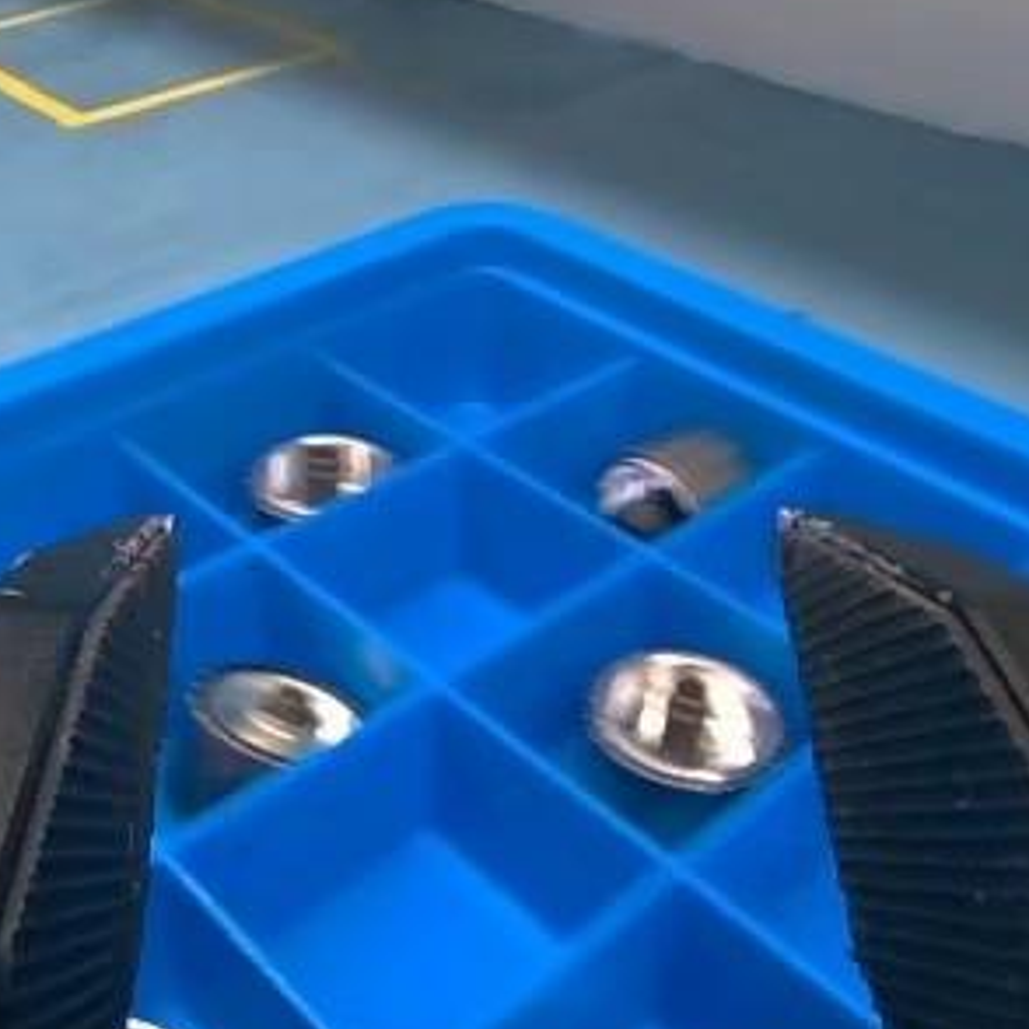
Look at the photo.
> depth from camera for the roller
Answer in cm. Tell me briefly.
Measured from the camera, the roller is 24.7 cm away.
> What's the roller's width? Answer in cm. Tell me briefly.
Width-wise, the roller comes in at 3.3 cm.
